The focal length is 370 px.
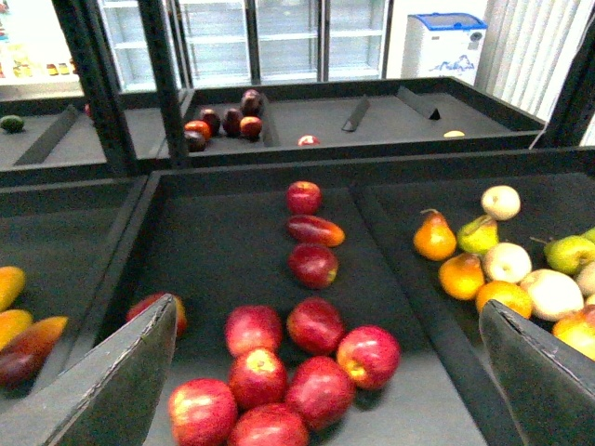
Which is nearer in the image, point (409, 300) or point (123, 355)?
point (123, 355)

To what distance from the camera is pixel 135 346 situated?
0.078m

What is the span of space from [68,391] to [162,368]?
27 mm

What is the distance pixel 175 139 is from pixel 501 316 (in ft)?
3.133

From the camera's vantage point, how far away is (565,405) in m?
0.072

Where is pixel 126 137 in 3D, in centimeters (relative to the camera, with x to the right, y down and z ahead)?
(-42.6, -22.3, 91.8)

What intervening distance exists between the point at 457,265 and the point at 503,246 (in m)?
0.107

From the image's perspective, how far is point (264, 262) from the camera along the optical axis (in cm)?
75.1

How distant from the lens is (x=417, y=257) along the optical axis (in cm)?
74.9

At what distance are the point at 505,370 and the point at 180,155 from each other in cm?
96.6

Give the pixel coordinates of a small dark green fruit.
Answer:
(12, 122)

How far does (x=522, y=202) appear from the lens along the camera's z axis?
36.34 inches

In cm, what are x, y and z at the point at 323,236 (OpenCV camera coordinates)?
(5.2, 1.9, 76.6)

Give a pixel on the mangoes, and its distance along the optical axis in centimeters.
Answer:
[33,346], 52.9 centimeters

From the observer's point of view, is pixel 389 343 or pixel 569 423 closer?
pixel 569 423

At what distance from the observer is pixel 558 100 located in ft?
3.394

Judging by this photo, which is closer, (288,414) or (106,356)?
(106,356)

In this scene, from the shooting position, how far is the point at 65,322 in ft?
1.824

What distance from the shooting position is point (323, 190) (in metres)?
0.976
